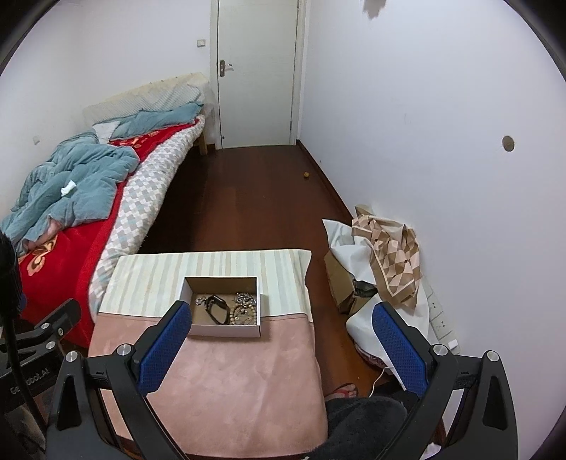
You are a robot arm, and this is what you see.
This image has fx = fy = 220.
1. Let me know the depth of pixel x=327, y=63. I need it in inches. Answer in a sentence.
Pixel x=327, y=63 has a depth from the camera of 48.6in.
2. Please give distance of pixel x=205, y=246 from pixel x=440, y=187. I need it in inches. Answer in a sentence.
Pixel x=205, y=246 and pixel x=440, y=187 are 47.3in apart.
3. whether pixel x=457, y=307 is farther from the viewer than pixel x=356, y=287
No
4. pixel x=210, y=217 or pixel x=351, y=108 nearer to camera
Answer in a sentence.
Of pixel x=210, y=217 and pixel x=351, y=108, the camera is closer to pixel x=351, y=108.
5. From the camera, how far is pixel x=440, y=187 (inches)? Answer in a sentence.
From the lens, pixel x=440, y=187 is about 23.4in away.
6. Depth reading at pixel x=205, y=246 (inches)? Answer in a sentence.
The distance between the camera and pixel x=205, y=246 comes out to 48.3in.
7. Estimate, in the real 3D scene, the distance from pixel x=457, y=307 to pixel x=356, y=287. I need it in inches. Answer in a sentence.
As the crow flies, pixel x=457, y=307 to pixel x=356, y=287 is 17.5in.
